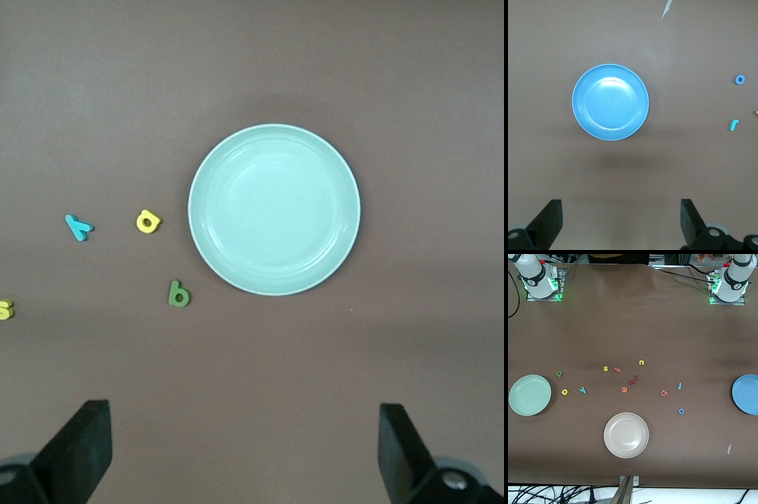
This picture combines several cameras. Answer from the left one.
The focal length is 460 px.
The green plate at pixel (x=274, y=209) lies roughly 0.396 m from the fingertips.
